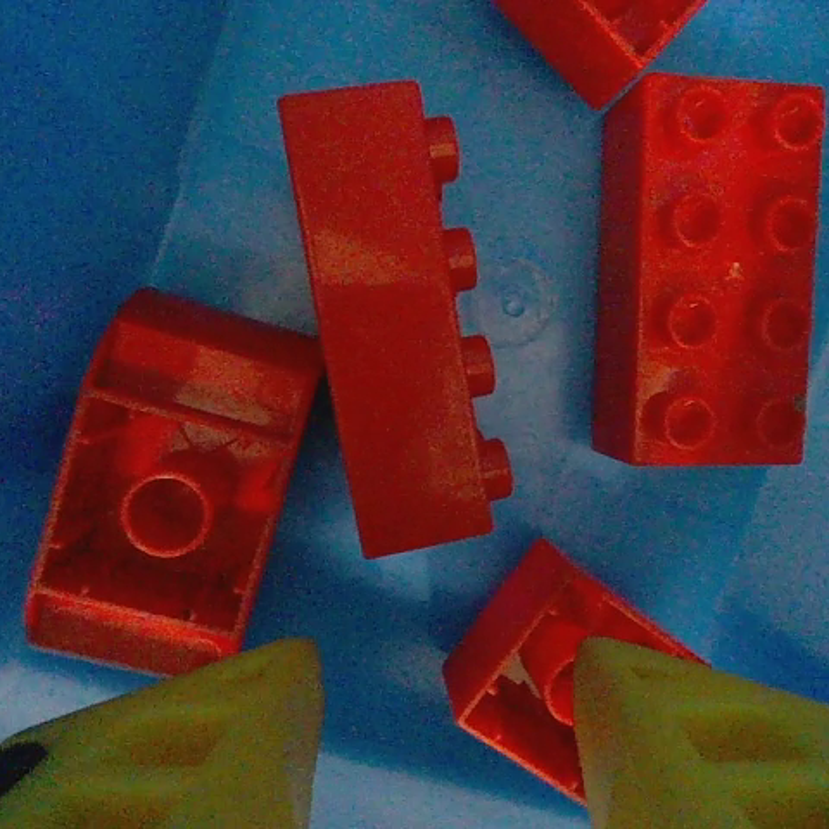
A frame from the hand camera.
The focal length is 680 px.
With scissors working up from the picture's bottom, which of the red lego at [196, 398] or the glossy red studded brick at [372, 163] do they reach first? The red lego.
If the glossy red studded brick at [372, 163] were turned to face the red lego at [196, 398], would it be facing to the right or left in the photo? Left.
If this photo were rotated a quarter turn clockwise, would the glossy red studded brick at [372, 163] end up below or above the red lego at [196, 398]? Below.
